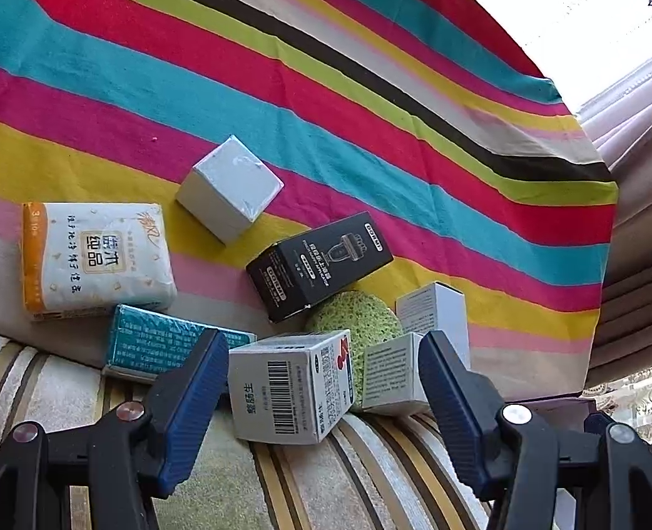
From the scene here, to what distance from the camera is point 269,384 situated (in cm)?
14.9

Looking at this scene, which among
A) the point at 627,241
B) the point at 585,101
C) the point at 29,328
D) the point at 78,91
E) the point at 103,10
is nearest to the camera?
the point at 29,328

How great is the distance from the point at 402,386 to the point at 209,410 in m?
0.130

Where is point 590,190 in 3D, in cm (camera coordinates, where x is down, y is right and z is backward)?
(-11.6, 44.7, -53.2)

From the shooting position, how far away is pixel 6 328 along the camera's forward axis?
0.135m

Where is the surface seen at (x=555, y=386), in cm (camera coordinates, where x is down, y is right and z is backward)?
(16.5, 29.9, -42.6)

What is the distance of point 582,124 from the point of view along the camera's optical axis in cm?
67.3

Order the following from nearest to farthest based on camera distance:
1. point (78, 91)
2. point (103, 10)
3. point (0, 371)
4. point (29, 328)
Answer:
1. point (0, 371)
2. point (29, 328)
3. point (78, 91)
4. point (103, 10)

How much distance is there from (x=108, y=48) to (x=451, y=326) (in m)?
0.324

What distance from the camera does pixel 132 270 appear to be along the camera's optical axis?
16.0 centimetres

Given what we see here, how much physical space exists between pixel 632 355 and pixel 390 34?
3.596 feet

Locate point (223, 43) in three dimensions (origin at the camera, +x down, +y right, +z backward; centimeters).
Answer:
(-19.6, -9.2, -29.5)

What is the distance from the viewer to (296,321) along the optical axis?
0.773 ft

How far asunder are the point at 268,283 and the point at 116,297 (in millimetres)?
87

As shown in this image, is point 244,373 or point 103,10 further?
point 103,10

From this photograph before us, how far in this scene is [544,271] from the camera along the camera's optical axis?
0.525 m

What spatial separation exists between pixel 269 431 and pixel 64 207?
136mm

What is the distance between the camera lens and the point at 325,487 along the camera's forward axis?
150mm

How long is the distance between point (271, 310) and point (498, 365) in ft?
0.842

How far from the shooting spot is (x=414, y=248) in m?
0.338

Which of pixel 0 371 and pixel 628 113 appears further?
pixel 628 113

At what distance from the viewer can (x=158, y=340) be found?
15.5cm

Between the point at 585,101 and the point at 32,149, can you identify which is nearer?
the point at 32,149
